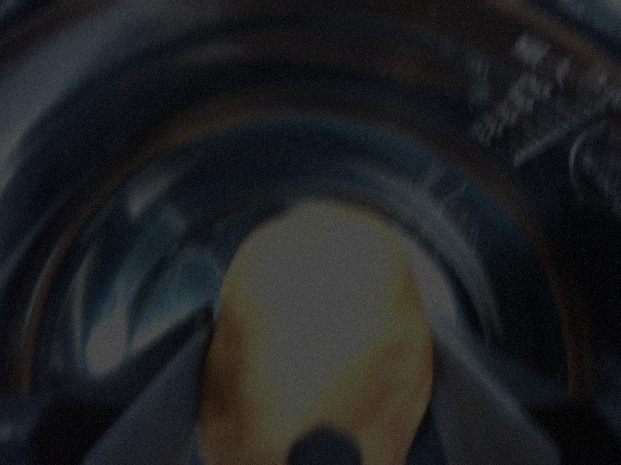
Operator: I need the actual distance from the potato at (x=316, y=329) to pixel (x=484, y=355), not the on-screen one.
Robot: 1.5 inches
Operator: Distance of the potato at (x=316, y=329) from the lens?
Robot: 3.7 inches, roughly.
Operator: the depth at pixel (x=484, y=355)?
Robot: 3.9 inches, roughly.
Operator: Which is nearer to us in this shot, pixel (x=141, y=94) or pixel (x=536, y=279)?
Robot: Pixel (x=141, y=94) is closest.
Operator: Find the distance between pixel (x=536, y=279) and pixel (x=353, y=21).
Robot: It's about 4.0 inches.
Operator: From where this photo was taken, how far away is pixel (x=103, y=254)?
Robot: Looks like 6.3 inches.
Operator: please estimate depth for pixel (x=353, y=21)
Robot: It's roughly 4.2 inches from the lens.
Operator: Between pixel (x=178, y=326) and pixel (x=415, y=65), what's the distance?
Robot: ~3.6 inches
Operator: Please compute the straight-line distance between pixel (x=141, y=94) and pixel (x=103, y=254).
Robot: Close to 2.6 inches.
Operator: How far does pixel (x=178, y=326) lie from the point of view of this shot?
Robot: That's 4.4 inches.
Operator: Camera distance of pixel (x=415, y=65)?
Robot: About 4.6 inches from the camera.
